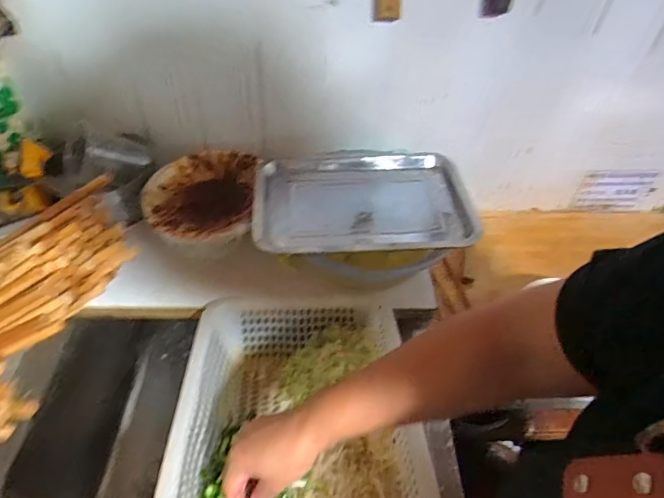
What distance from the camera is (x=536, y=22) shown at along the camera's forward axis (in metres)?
0.666

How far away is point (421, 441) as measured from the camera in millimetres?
458

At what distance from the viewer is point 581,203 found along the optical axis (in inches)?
34.84

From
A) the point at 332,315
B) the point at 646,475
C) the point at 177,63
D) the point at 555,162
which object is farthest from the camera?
the point at 555,162

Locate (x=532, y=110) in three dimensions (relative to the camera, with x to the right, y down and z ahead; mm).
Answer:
(351, -242, 789)

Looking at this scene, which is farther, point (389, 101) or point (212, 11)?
point (389, 101)

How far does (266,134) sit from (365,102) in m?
0.183

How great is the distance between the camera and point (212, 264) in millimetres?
641

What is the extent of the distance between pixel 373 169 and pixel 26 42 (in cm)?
54.3

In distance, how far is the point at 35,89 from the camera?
0.699 meters

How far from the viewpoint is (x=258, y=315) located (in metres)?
0.634

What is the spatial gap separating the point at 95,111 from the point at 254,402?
1.792 ft

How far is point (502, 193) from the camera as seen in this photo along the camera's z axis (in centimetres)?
87.6

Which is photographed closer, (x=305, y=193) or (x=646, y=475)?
(x=646, y=475)

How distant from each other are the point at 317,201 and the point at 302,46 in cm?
25.0

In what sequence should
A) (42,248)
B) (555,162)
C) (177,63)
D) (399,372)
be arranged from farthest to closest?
(555,162) > (177,63) > (399,372) > (42,248)

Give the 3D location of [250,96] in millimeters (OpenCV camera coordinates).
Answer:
(-139, -260, 767)

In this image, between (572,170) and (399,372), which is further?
(572,170)

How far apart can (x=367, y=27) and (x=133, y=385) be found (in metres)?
0.701

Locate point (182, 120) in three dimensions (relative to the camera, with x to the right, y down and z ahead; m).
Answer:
(-0.263, -0.225, 0.791)

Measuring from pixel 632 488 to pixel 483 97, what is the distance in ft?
2.221

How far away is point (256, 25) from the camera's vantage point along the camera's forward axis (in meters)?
0.686

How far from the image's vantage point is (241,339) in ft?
2.101
